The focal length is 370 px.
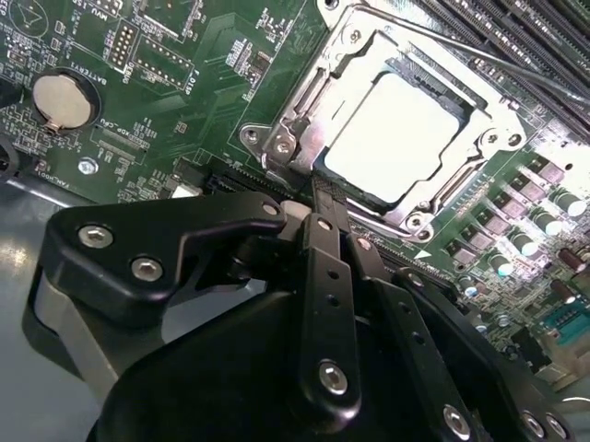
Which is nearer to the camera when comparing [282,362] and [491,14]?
[282,362]

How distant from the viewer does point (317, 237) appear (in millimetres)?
114

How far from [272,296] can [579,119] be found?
0.147 metres

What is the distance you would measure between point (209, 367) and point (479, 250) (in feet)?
0.523

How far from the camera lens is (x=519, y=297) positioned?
0.205m

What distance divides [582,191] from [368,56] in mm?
125

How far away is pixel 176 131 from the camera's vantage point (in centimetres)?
14.8

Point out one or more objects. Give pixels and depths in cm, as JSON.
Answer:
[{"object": "cpu", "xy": [393, 139], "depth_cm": 14.4}, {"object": "green board", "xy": [211, 63], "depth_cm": 13.5}]

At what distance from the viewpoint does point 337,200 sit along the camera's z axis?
0.149 metres

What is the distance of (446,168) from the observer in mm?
154

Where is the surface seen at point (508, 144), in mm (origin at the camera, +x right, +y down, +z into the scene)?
(93, -32, 156)

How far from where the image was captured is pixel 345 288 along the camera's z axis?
0.303ft

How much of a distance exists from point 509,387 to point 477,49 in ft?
0.376

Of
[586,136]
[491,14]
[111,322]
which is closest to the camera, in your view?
[111,322]

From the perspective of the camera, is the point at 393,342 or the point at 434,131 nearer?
the point at 393,342

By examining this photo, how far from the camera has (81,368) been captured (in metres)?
0.069

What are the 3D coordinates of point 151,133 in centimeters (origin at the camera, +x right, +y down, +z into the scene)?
(-5.8, -3.5, 14.8)

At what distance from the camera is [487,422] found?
84mm
